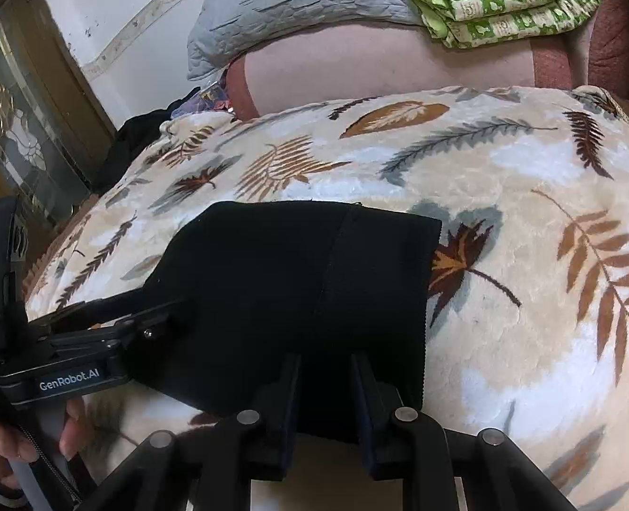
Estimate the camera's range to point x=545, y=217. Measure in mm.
174 mm
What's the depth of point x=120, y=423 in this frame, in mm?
173 mm
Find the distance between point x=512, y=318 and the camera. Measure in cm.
14.0 cm
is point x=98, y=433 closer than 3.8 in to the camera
no
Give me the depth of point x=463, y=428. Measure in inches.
4.4 in
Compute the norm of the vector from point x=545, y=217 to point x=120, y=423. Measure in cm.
38.3 cm
